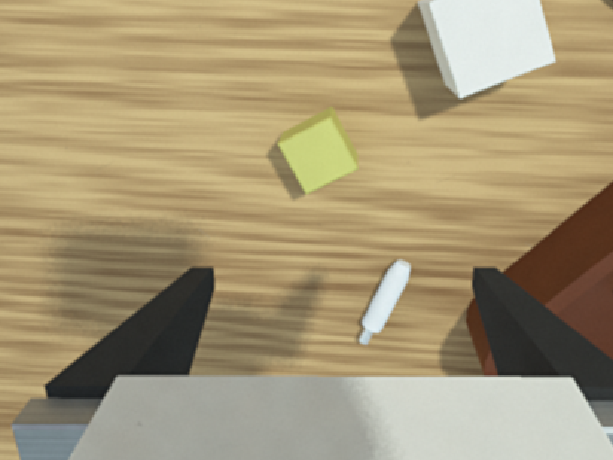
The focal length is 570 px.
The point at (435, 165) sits 10.6 inches from the camera.
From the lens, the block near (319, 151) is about 9.6 inches away.
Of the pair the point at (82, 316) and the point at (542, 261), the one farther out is the point at (82, 316).
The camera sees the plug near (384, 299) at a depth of 11.3 inches.
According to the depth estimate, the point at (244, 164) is 10.9 inches from the camera.
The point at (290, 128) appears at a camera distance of 10.4 inches.
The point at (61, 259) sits 11.9 inches from the camera.
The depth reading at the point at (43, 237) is 11.8 inches.
